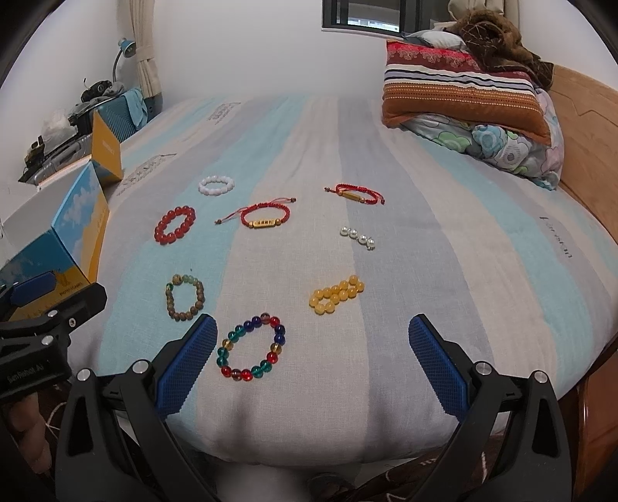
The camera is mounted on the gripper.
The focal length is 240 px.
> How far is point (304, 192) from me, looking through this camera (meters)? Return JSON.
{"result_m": 0.385}
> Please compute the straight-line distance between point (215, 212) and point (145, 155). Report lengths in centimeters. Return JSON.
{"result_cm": 56.6}
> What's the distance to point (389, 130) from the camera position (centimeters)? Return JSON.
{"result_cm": 77.8}
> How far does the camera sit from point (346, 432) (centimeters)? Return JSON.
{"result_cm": 14.7}
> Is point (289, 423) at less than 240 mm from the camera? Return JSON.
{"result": true}
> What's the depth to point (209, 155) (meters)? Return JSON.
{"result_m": 0.541}
